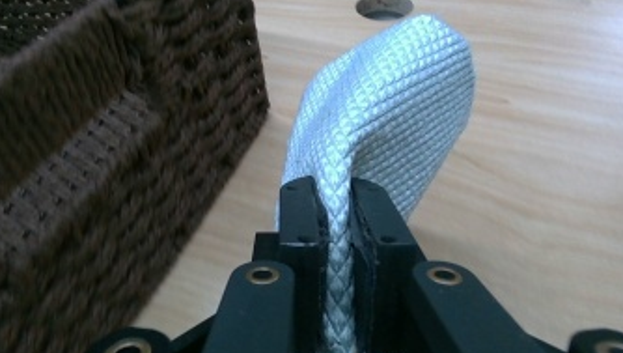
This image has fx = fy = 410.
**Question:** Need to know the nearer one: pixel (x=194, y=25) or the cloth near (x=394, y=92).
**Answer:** the cloth near (x=394, y=92)

